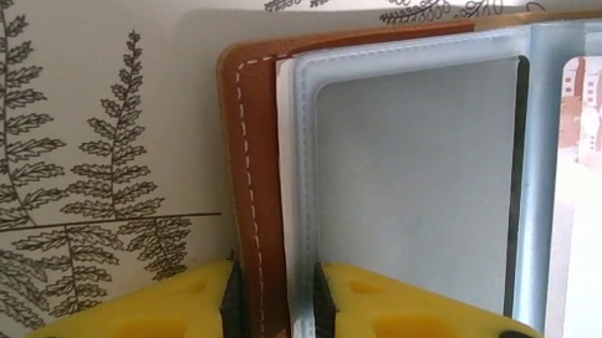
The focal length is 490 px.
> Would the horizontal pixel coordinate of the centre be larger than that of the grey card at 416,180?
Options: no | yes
no
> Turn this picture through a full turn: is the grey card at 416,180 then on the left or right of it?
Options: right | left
right
